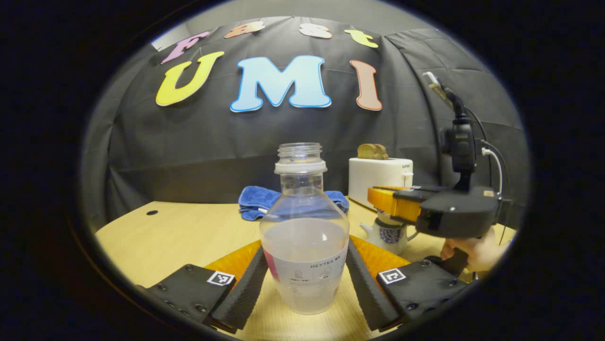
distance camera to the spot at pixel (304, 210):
9.7 cm
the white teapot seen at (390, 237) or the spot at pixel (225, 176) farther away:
The spot at pixel (225, 176)
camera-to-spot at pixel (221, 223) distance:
37.0 cm
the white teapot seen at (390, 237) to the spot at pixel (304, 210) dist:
20.6 cm
